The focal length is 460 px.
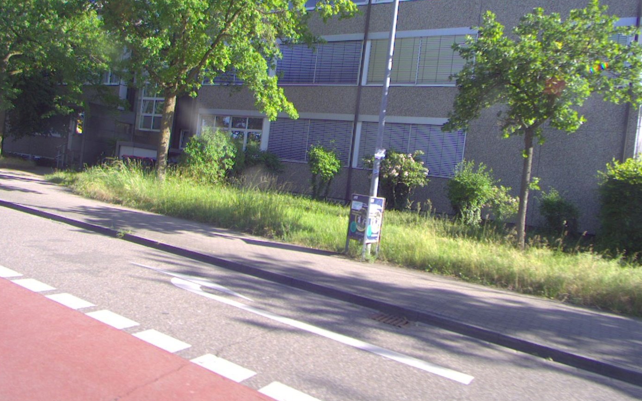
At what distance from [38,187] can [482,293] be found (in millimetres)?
15301

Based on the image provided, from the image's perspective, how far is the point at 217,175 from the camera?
1905 cm

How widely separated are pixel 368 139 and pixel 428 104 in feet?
10.2

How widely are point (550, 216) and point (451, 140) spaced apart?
17.9ft

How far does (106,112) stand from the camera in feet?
88.8

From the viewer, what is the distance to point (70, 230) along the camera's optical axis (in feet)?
30.4

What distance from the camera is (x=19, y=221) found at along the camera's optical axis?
9.41 meters

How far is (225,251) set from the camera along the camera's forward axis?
8.49 meters

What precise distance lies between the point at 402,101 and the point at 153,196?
11784mm

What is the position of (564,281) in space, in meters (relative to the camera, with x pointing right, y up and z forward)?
(4.18, -1.33, 8.02)

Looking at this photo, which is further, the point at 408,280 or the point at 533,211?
the point at 533,211

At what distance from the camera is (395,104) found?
2065 cm

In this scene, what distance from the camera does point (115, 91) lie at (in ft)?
85.8

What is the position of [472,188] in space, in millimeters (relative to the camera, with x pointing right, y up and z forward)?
(5339, 422, 16287)

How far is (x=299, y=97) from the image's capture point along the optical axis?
23.1 m

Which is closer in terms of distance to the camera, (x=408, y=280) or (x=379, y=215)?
(x=408, y=280)

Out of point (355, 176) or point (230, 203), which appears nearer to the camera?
point (230, 203)

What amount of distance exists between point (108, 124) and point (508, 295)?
25979mm

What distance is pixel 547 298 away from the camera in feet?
25.9

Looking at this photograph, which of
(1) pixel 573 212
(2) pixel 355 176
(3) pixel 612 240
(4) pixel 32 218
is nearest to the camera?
(4) pixel 32 218

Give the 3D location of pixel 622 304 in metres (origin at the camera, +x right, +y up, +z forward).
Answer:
(4.85, -1.61, 7.56)

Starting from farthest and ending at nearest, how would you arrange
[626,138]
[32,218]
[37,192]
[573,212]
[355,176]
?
[355,176] > [626,138] > [573,212] > [37,192] > [32,218]

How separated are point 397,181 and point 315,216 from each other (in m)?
4.77
